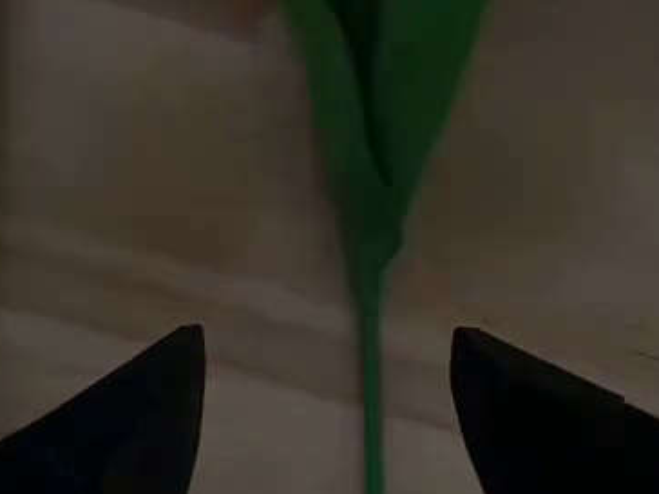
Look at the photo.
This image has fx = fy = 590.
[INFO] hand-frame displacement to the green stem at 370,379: right: 1.1 cm; down: 1.8 cm; forward: 2.3 cm
